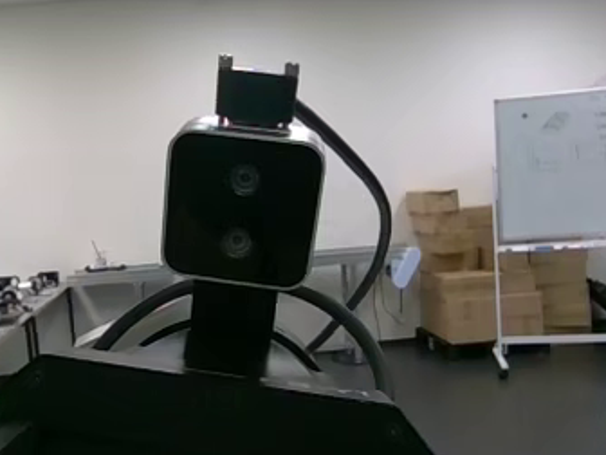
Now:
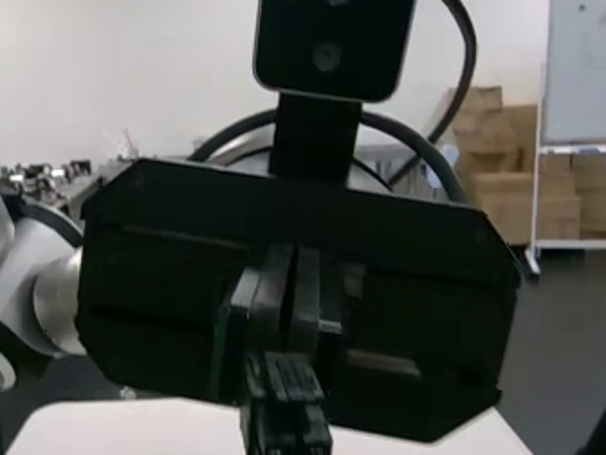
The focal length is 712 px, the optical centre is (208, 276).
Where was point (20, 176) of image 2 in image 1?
out of view
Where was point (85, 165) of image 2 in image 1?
[53, 276]
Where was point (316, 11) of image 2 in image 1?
moved
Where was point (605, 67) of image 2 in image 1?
[552, 170]
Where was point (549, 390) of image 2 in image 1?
out of view
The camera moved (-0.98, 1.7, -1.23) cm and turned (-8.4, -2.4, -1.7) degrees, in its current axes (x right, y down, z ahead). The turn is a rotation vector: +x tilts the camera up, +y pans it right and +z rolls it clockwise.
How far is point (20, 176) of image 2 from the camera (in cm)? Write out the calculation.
Match in image 1: out of view, so can't triangulate
Depth by eye ~ 409.3 cm
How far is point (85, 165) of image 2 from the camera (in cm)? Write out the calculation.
Match in image 1: (53, 276)
Lens distortion: small
With the camera's turn undone = (53, 276) rotated by (8.4, 2.4, 1.7) degrees = (84, 167)
Shift in y = 167 - 165 = 2 px, too small to triangulate
Depth by eye ~ 482.6 cm
